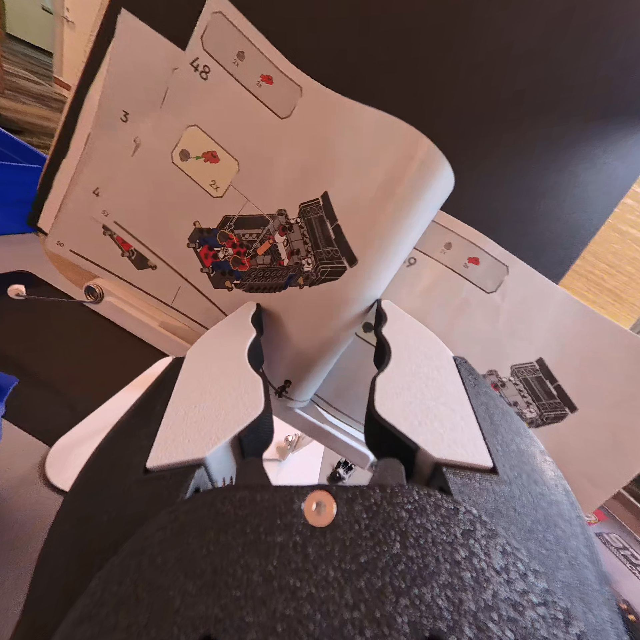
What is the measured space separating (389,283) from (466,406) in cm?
8.4

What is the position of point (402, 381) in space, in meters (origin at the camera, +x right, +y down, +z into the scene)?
(0.025, 0.019, 0.082)

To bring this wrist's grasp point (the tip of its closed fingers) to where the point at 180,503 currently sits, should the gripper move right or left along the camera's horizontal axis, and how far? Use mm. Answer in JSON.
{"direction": "left", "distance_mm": 26}

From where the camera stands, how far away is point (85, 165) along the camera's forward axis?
15.0 cm

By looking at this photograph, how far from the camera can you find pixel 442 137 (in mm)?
136

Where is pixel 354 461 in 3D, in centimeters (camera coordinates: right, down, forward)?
(1.9, 8.0, 15.1)

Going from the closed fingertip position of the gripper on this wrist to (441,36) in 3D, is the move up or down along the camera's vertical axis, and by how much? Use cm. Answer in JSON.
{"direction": "up", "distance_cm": 13.0}

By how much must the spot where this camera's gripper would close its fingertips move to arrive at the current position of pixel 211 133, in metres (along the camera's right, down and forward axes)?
(-0.054, -0.085, -0.010)

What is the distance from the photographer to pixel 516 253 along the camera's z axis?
0.470ft

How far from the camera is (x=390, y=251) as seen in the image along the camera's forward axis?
13.1 cm

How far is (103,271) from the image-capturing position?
152 millimetres

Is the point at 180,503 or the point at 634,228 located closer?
the point at 180,503

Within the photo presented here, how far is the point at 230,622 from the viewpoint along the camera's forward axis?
0.124 feet

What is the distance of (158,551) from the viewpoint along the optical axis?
1.74 inches

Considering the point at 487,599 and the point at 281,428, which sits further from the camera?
the point at 281,428

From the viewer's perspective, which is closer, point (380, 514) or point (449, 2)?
point (380, 514)

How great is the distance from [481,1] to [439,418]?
193 mm

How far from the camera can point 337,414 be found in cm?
15.5

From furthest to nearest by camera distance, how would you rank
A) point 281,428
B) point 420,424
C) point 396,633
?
point 281,428 → point 420,424 → point 396,633

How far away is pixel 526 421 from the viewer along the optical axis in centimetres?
15.4

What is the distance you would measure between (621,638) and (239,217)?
16.1 cm

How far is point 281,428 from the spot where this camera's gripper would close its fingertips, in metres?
0.231

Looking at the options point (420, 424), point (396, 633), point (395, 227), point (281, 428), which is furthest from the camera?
point (281, 428)

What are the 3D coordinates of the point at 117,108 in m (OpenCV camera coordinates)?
(-0.106, -0.111, 0.140)

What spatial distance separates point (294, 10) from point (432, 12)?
0.067 metres

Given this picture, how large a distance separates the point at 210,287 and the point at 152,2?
0.148 metres

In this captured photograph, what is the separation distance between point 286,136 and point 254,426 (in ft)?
0.431
